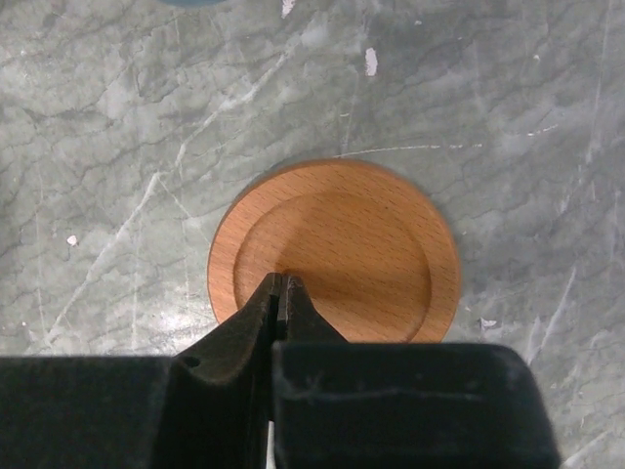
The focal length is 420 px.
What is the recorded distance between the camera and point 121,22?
0.449 feet

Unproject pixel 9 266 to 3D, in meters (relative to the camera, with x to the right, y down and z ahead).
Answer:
(-0.124, 0.013, 0.168)

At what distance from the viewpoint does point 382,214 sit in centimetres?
14.3

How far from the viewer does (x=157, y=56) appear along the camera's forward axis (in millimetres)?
139

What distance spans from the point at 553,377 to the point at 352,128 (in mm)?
121

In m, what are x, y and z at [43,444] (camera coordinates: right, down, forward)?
(-0.019, 0.015, 0.029)

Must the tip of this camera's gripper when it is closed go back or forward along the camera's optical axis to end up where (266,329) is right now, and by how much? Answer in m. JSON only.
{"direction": "back", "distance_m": 0.053}

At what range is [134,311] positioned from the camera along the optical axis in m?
0.17

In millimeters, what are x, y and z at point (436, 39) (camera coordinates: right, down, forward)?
(38, -60, 131)

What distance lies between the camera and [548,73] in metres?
0.13

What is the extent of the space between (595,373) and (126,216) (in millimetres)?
186

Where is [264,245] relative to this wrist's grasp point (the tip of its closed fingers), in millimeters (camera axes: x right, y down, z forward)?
(-7, -14, 2)

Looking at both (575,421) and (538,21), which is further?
(575,421)

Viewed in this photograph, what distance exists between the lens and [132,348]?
0.17 meters

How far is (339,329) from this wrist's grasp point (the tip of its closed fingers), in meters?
0.03

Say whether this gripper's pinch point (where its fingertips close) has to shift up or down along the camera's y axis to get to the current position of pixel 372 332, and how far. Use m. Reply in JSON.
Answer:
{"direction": "down", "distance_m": 0.018}

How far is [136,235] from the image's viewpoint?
6.27 inches

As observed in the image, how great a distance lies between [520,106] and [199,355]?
121 millimetres

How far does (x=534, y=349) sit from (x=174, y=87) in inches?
6.31

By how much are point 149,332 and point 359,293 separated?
0.287ft

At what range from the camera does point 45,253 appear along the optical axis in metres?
0.17

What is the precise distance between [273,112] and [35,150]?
3.56 inches

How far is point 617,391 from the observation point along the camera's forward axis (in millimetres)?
162

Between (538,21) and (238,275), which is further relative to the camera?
(238,275)

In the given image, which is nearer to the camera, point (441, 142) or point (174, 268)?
point (441, 142)
